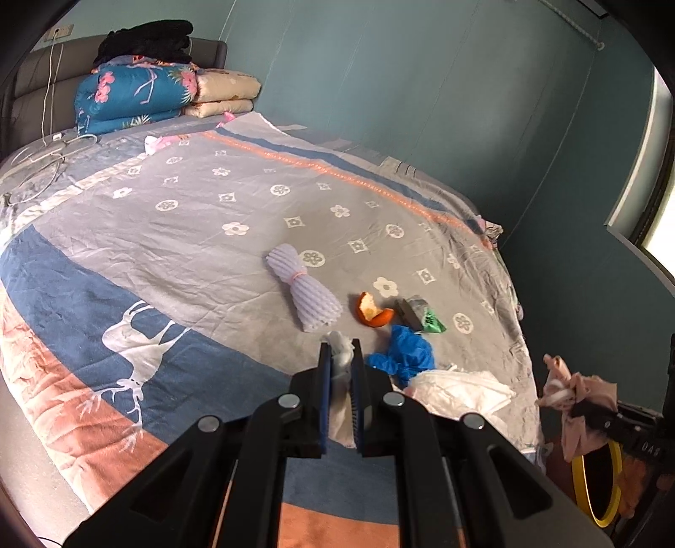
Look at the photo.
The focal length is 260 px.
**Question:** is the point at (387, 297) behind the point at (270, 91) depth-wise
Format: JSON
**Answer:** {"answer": false}

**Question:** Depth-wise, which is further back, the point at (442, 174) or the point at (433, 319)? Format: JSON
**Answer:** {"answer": "point at (442, 174)"}

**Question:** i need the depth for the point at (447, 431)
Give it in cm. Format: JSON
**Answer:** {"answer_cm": 6.9}

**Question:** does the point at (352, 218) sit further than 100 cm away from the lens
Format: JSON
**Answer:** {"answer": false}

